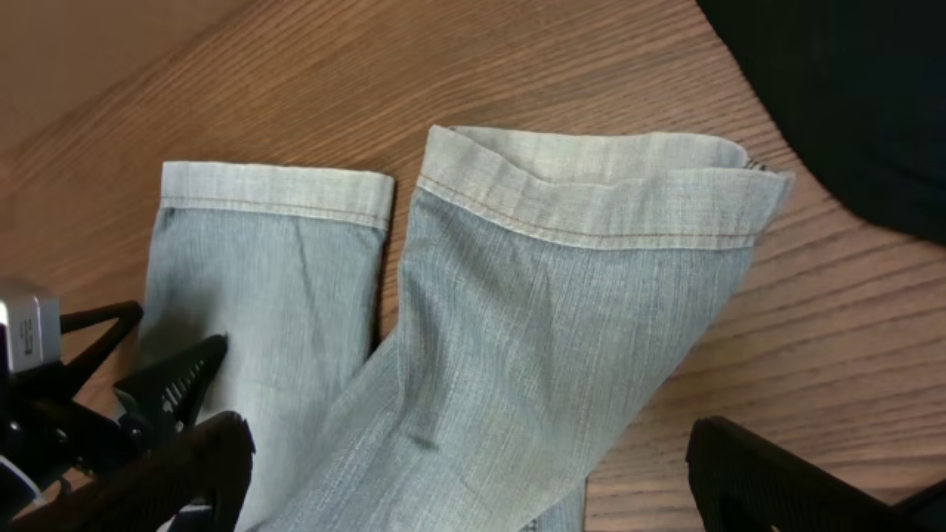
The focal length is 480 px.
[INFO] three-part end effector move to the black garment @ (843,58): Right: 16.8 cm, up: 6.7 cm, forward: 16.3 cm
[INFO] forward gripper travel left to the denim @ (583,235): 16.2 cm
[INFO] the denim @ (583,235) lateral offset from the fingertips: Right: 5.9 cm
